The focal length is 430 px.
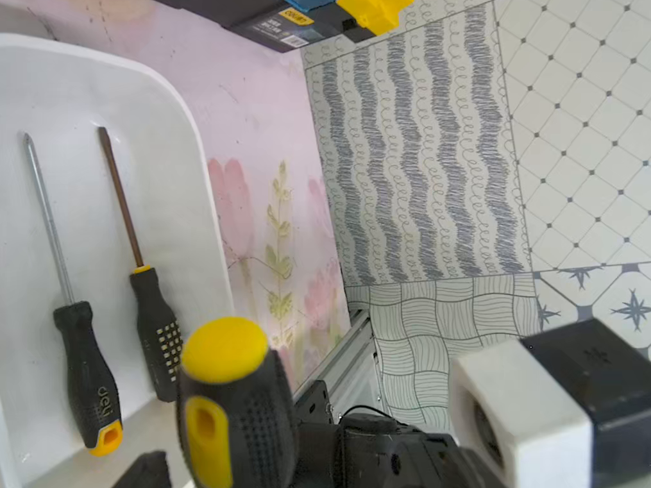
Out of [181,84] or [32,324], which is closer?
[32,324]

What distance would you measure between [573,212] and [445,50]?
27.7 centimetres

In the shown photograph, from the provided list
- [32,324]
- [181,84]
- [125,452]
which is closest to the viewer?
[32,324]

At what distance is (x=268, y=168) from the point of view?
1.686 feet

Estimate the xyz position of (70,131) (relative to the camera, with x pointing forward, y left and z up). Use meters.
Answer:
(0.282, 0.173, 0.071)

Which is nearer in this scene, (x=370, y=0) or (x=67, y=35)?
(x=67, y=35)

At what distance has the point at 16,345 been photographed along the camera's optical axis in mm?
239

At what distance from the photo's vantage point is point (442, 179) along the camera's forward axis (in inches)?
26.30

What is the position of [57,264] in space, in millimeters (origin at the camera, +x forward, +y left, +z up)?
(264, 169, -12)

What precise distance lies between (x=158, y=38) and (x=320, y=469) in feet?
1.303

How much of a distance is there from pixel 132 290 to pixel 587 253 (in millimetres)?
580

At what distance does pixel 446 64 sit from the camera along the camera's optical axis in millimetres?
633

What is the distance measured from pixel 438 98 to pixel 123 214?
0.497 metres

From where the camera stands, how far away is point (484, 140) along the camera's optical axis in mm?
632

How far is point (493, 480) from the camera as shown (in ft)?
0.278

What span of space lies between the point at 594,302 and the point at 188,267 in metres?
0.562

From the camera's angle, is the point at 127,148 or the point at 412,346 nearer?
the point at 127,148

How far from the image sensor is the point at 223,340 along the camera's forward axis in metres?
0.086

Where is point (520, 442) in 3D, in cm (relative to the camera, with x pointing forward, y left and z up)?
(10.0, -4.4, -4.2)

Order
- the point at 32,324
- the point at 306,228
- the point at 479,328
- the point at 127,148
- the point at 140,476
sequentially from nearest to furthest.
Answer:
the point at 140,476
the point at 32,324
the point at 127,148
the point at 306,228
the point at 479,328

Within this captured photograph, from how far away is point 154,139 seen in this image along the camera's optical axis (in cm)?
31.1

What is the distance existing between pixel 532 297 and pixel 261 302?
41.4 cm

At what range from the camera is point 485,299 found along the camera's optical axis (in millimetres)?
679
